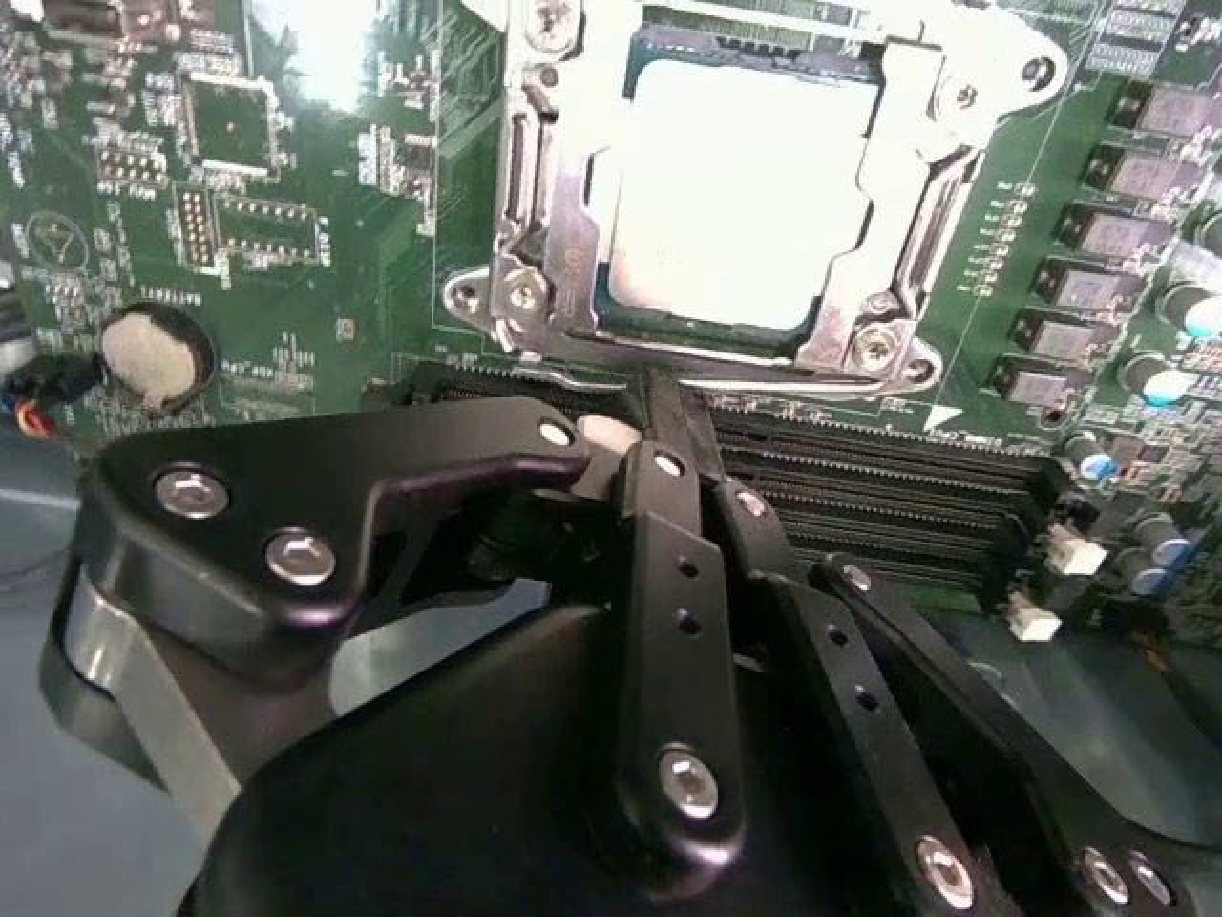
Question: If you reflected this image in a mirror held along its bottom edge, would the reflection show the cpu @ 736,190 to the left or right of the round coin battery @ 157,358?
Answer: right

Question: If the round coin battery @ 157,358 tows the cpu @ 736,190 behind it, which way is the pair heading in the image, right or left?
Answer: left

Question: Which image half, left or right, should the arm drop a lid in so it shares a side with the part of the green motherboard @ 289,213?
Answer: left

